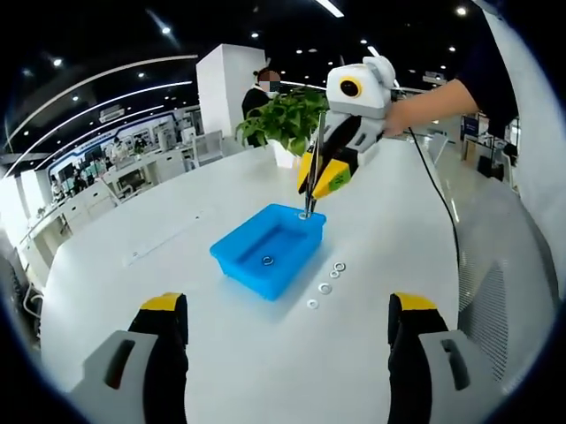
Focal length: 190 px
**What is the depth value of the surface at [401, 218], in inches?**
about 14.7in

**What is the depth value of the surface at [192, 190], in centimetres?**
about 66.0cm

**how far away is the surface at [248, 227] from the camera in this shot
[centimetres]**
about 32.5cm

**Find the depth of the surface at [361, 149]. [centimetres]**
about 18.3cm

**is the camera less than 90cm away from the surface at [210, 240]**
yes

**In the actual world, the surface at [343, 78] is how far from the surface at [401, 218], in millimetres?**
about 333mm

